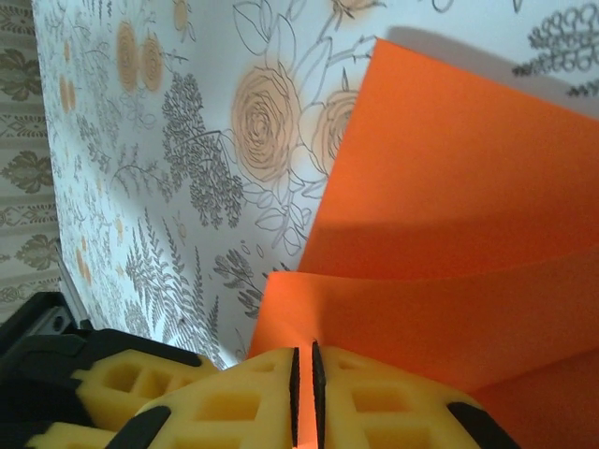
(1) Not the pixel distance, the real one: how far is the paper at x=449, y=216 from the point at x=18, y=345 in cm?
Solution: 14.7cm
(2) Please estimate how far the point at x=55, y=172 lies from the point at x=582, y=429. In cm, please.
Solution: 59.6cm
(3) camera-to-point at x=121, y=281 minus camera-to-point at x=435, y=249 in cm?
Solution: 22.9cm
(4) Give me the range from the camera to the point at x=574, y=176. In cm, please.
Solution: 6.2cm
